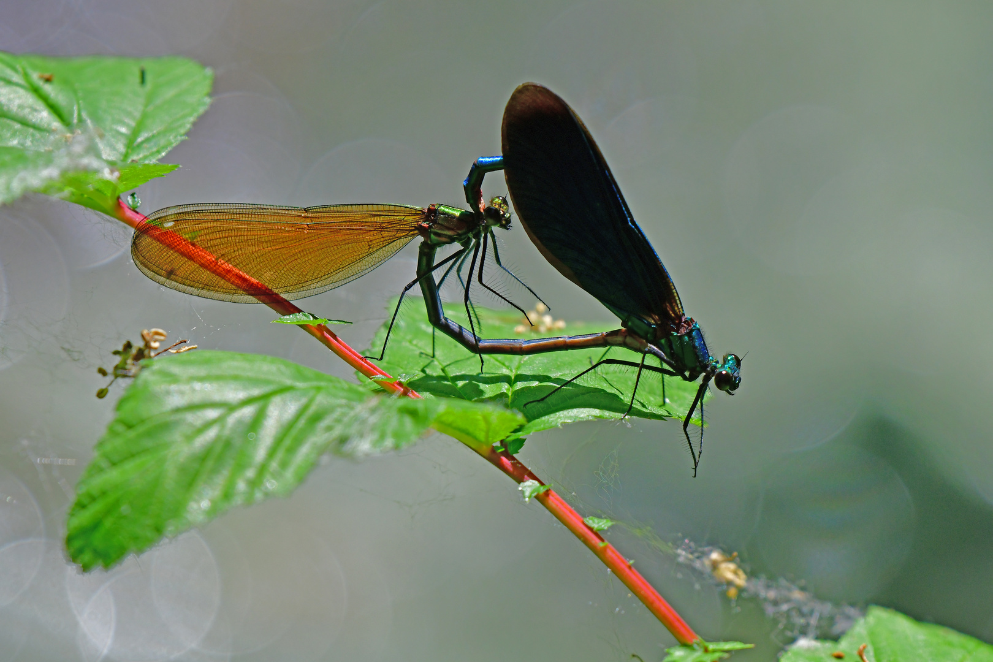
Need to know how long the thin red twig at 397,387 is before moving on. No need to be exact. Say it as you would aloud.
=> Seven centimetres.
